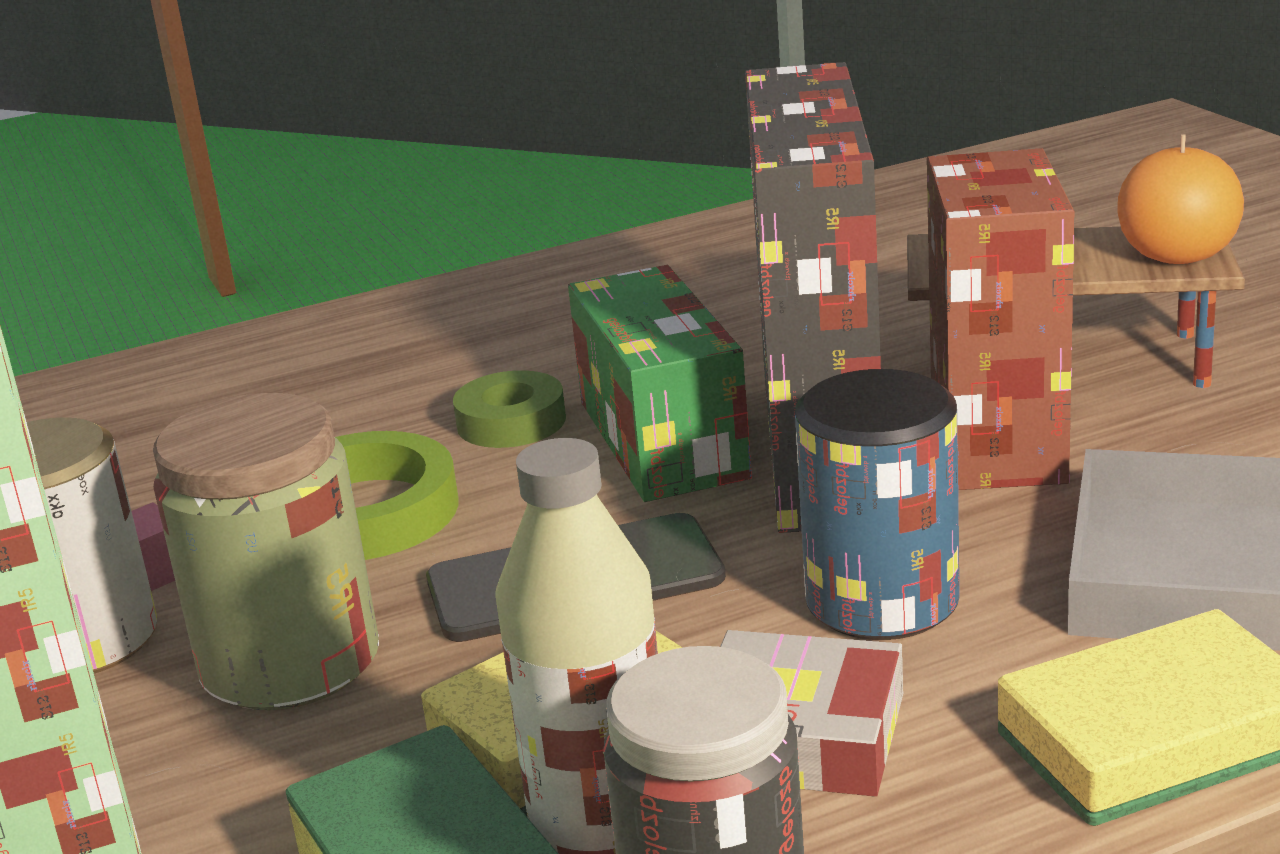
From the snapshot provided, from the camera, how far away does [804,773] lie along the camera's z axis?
2.498 ft

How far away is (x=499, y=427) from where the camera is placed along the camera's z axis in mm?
1068

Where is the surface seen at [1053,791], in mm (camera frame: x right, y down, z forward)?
(170, 150, 751)

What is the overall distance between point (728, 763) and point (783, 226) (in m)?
0.343

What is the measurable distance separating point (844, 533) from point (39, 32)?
446.5cm

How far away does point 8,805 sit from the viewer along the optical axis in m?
0.601

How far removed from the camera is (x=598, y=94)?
13.510 ft

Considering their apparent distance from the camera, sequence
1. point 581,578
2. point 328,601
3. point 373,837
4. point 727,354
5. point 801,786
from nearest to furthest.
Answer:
point 581,578, point 373,837, point 801,786, point 328,601, point 727,354

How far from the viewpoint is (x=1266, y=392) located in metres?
1.050

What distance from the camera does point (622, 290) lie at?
1063 millimetres

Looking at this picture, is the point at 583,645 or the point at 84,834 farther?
the point at 583,645

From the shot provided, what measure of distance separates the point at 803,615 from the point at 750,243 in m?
0.500

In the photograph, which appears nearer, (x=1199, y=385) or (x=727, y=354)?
(x=727, y=354)

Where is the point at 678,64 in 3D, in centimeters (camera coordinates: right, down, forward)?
(8.4, -79.1, 399.0)

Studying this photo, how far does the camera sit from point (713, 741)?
608 millimetres

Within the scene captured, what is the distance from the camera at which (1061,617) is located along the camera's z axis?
2.833 feet

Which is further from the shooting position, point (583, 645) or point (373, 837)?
point (373, 837)

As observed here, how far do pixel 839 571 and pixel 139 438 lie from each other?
49.4 centimetres

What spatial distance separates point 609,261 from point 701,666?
70.9 centimetres

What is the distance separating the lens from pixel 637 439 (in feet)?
3.219

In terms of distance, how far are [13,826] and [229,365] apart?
64.0 cm

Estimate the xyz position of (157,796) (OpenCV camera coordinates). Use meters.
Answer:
(-0.212, 0.162, 0.802)

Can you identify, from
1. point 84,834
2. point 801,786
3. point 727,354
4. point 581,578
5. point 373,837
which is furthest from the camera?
point 727,354
